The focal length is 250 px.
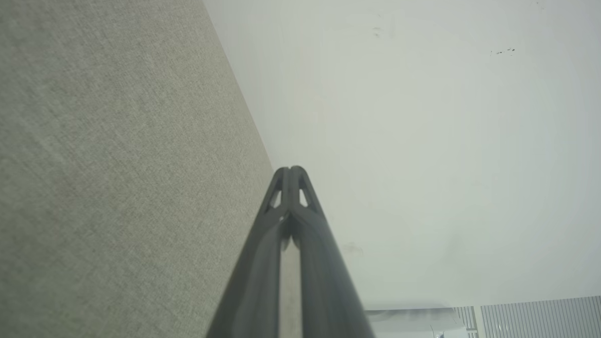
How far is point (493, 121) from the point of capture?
0.597 metres

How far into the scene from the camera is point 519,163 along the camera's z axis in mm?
665

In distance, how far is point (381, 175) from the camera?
71.6cm

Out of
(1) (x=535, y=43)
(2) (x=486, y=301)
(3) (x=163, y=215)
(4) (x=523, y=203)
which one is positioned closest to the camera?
(3) (x=163, y=215)

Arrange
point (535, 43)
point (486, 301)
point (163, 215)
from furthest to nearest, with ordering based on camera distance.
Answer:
point (486, 301)
point (535, 43)
point (163, 215)

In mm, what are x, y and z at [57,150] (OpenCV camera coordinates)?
(-128, -10, 127)

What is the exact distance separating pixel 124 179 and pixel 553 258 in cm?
122.0

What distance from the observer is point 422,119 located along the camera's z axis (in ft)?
1.985

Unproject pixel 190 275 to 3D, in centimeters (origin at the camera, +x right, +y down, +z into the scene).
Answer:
(-9.1, 8.8, 20.9)

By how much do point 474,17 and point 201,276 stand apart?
0.634m

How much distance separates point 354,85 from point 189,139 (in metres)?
0.434

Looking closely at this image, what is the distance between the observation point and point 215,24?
1.646 feet

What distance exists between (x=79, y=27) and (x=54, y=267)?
13.9cm

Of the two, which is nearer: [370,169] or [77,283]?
[77,283]

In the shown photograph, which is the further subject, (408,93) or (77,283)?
(408,93)

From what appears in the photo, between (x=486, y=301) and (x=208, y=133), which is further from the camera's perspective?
(x=486, y=301)

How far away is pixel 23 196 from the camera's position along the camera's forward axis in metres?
0.111

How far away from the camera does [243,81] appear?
573 millimetres

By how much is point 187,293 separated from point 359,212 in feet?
2.199

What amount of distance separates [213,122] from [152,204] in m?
0.126

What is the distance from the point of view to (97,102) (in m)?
0.151

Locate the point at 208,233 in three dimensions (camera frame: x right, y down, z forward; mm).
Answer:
(-87, 61, 239)

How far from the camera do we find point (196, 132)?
0.245m
